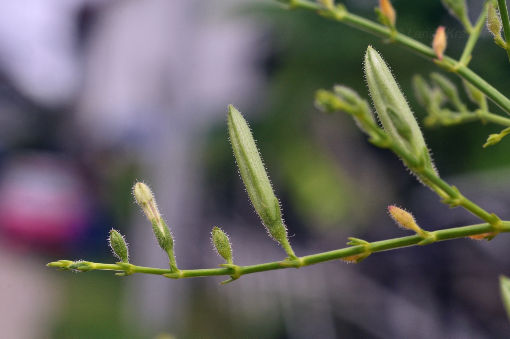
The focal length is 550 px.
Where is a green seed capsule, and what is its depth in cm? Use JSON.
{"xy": [256, 178], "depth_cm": 6.6}
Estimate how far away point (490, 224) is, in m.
0.057
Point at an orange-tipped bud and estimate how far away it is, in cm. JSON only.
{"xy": [404, 219], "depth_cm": 6.3}
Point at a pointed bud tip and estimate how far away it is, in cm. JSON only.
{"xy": [439, 42], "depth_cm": 6.7}
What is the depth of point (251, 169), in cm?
6.6
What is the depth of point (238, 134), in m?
0.066
